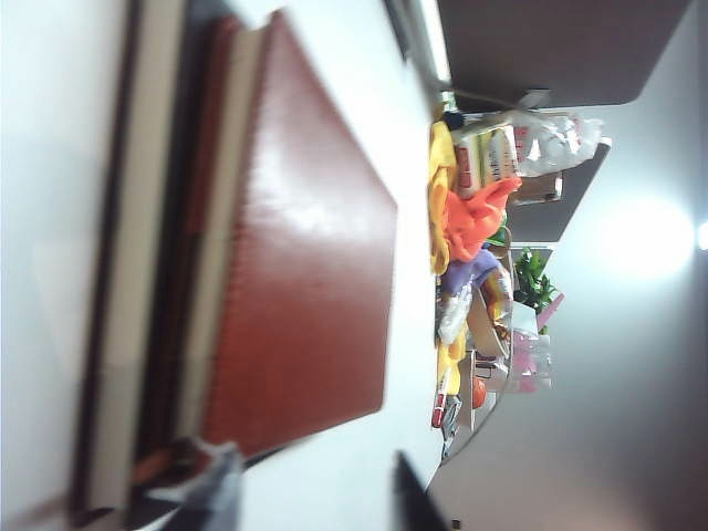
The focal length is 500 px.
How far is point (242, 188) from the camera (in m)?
0.149
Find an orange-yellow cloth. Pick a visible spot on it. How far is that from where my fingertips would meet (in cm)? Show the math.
Where the fingertips would meet: pixel (314, 468), depth: about 9.5 cm
Orange-yellow cloth: pixel (440, 163), depth: about 80.4 cm
Forward = object depth - fingertip depth = 80.4 - 9.5 = 70.9 cm
Right of the fingertips: about 13.3 cm
Down from the fingertips: about -20.4 cm
Total distance = sqrt(forward^2 + right^2 + down^2) = sqrt(70.9^2 + 13.3^2 + (-20.4)^2) = 75.0 cm
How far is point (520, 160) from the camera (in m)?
0.900
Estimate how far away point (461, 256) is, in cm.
91.9
